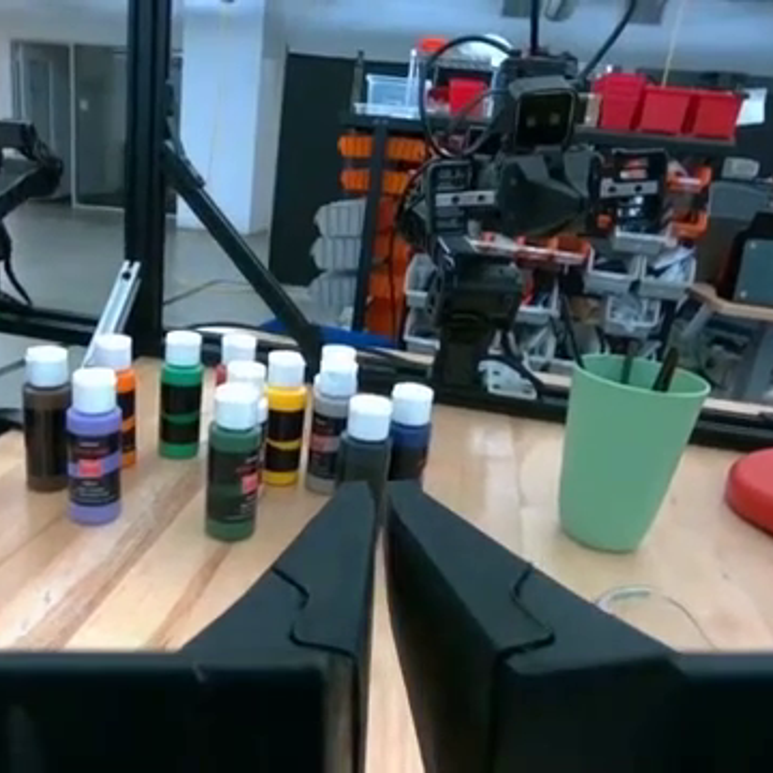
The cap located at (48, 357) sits 18 in from the camera.
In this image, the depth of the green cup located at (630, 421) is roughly 17 in.
